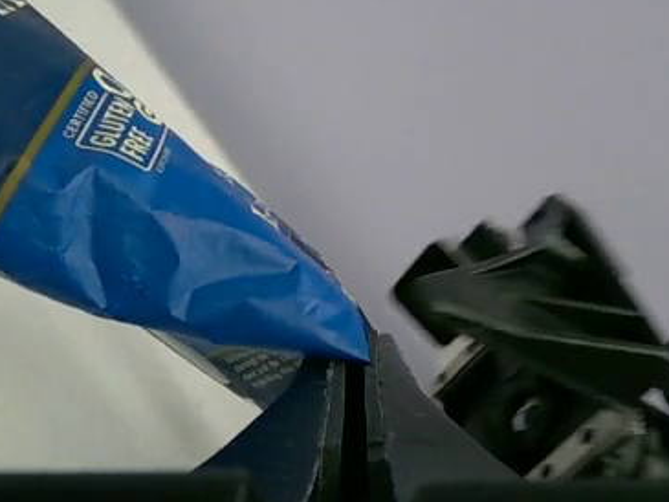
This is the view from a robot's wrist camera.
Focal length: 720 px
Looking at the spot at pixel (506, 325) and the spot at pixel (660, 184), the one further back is the spot at pixel (660, 184).
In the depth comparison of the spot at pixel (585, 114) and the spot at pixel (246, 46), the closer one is the spot at pixel (585, 114).
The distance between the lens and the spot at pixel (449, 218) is sixty-nine centimetres.
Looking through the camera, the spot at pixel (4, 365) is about thirty-six centimetres away.
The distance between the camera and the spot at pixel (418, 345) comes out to seventy-two centimetres.
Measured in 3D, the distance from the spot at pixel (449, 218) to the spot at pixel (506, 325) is fifty-one centimetres.
